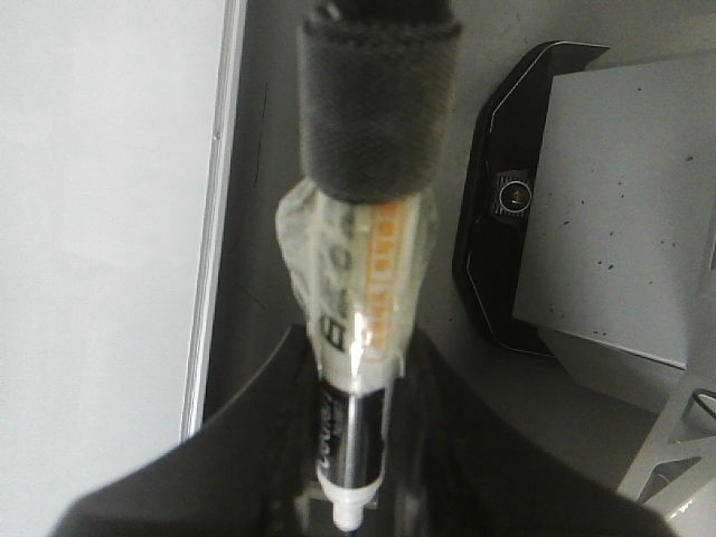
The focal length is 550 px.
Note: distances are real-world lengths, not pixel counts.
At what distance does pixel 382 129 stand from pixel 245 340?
111.9 cm

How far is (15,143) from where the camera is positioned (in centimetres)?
29.4

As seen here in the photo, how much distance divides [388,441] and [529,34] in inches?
41.94

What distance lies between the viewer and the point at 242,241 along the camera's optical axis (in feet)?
3.70

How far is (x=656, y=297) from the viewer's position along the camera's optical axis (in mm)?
559

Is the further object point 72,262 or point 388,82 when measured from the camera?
point 72,262

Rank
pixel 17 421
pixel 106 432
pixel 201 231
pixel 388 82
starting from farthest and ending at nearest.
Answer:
pixel 201 231, pixel 106 432, pixel 17 421, pixel 388 82

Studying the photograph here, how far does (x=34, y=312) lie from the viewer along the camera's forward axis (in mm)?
315

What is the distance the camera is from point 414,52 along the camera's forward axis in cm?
7.4

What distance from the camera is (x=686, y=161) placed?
0.54 metres

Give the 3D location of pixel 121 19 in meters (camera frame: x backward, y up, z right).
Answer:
(-0.331, 0.134, -0.142)

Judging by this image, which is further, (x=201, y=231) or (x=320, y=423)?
(x=201, y=231)

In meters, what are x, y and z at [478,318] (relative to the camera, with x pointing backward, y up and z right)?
(-1.033, -0.141, 0.224)

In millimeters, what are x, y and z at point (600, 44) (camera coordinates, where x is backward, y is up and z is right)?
(-1021, 368, 445)

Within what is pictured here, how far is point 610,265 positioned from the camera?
2.093 feet

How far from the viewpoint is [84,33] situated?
315 millimetres

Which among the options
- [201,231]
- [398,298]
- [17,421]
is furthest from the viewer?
[201,231]

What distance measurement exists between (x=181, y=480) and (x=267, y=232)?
1071 millimetres

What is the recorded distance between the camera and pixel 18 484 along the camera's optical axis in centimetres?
32.1

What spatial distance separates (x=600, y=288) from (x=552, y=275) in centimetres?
11.3

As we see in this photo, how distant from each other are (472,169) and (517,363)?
38.9cm

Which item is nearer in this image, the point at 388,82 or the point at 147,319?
the point at 388,82

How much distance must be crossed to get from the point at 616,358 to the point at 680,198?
209 mm
